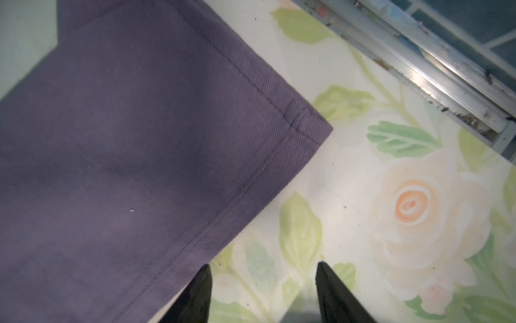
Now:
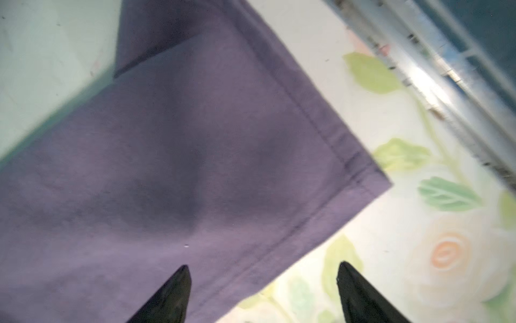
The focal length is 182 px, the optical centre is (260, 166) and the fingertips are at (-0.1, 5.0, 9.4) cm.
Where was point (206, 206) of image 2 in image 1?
[147, 166]
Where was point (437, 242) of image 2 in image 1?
[399, 192]
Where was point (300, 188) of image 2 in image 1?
[243, 144]
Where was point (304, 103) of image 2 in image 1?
[233, 57]
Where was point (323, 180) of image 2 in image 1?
[264, 133]
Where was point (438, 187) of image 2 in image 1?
[388, 132]
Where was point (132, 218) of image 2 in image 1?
[73, 180]
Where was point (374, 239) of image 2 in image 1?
[328, 194]
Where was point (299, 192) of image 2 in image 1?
[242, 148]
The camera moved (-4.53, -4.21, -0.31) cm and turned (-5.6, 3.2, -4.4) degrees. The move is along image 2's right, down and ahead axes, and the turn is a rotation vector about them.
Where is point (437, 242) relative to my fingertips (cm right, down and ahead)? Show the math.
In image 1: (399, 192)
Lens distortion: small
Without the rotation = (399, 192) rotated by (5.6, -3.2, 4.4) degrees = (381, 183)
Disparity in y = 183 - 242 = -59 px
Pixels from centre = 183 - 166 = 17 px
Depth = (focal length × move down - pixels from centre × move ahead) / disparity = (182 × (-4.21) - 17 × (-0.31)) / (-59) = (-766.22 - (-5.27)) / (-59) = -760.95 / (-59) = 12.9 cm
Right of the camera ≈ 12.6 cm
Down from the camera ≈ 5.0 cm
Offset = (right, down, depth) - fingertips = (12.6, 5.0, 12.9) - (-0.1, 5.0, 9.4) = (12.7, 0.0, 3.5) cm
Would the fingertips close on that exact spot? no
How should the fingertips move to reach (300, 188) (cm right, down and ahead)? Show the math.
In image 1: (243, 144)
Lens distortion: small
Without the rotation = (243, 144) rotated by (5.6, -3.2, 4.4) degrees = (235, 124)
Disparity in x = 235 - 300 = -65 px
Pixels from centre = 235 - 260 = -25 px
Depth = (focal length × move right - pixels from centre × move ahead) / disparity = (182 × (-4.53) - (-25) × (-0.31)) / (-65) = (-824.46 - 7.75) / (-65) = -832.21 / (-65) = 12.8 cm
Right of the camera = (x - centre x) × depth / focal length = (300 - 260) × 12.8 / 182 = 2.8 cm
Down from the camera = (y - centre y) × depth / focal length = (188 - 166) × 12.8 / 182 = 1.5 cm
Offset = (right, down, depth) - fingertips = (2.8, 1.5, 12.8) - (-0.1, 5.0, 9.4) = (2.9, -3.5, 3.4) cm
Would the fingertips close on that exact spot? no
